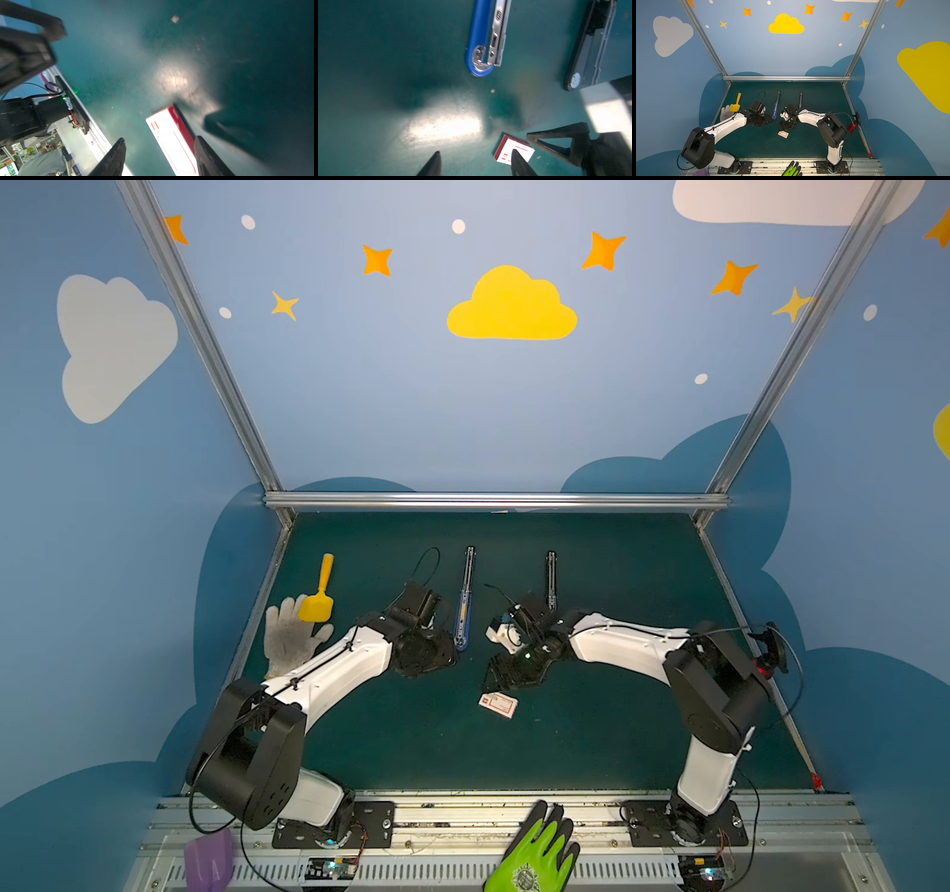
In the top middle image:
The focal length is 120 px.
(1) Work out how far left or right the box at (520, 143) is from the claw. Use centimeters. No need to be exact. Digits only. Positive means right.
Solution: 8
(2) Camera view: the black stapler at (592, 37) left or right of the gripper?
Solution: right
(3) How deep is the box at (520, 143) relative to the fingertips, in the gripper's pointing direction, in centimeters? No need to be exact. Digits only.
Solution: 7
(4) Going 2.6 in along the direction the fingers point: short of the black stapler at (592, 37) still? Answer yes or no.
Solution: Yes.
